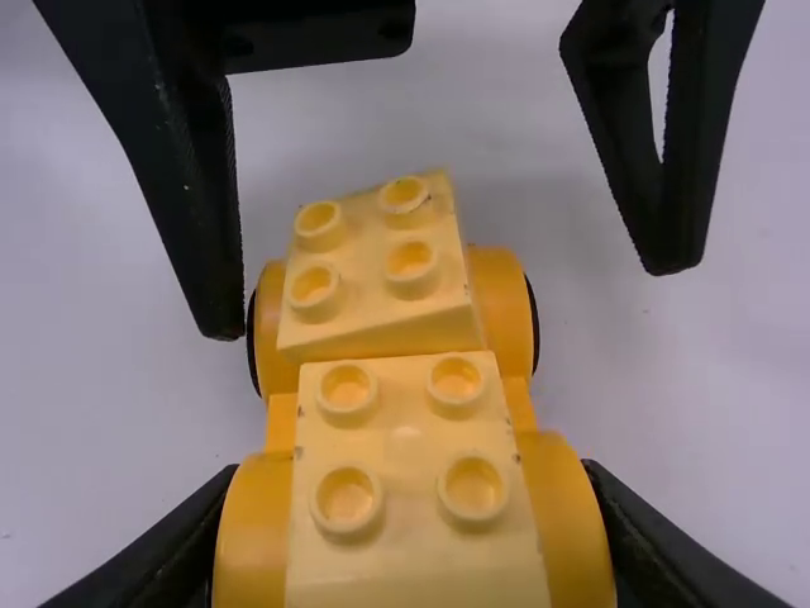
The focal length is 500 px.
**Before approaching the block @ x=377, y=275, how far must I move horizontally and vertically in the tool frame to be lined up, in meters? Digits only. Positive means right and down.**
[-0.006, -0.040]

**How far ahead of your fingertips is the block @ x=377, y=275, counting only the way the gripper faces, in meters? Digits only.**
0.012

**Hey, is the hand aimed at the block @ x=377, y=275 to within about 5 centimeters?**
yes

